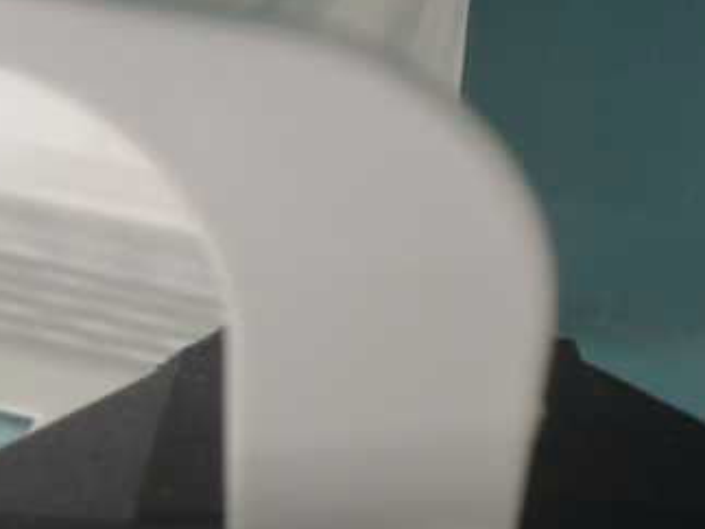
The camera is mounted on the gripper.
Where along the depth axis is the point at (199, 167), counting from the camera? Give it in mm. 78 millimeters
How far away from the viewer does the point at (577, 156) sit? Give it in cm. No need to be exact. 22 centimeters
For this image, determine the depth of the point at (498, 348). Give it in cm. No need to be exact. 8 centimeters
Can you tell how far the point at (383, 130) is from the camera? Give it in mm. 76 millimeters
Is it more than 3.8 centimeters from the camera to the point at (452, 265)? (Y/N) Y
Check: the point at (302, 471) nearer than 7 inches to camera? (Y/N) Y
